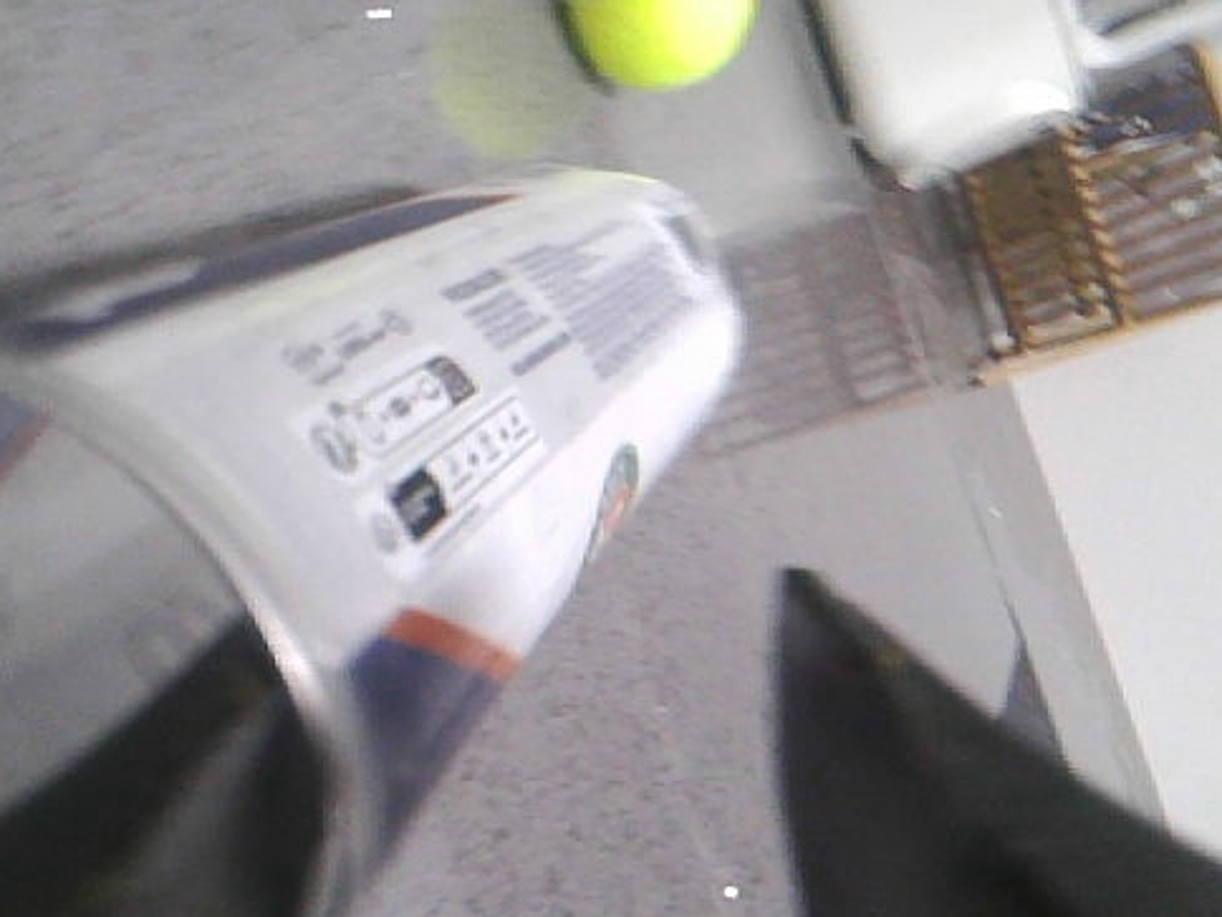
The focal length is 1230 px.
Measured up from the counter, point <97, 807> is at 7.6 cm.
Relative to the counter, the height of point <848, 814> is 11.2 cm.
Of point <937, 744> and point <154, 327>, point <937, 744> is higher.
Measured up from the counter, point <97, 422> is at 5.5 cm.
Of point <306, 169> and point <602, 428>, point <602, 428> is higher.
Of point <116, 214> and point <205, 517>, point <205, 517> is higher.
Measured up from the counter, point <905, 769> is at 11.9 cm.
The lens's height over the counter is 14.3 cm.
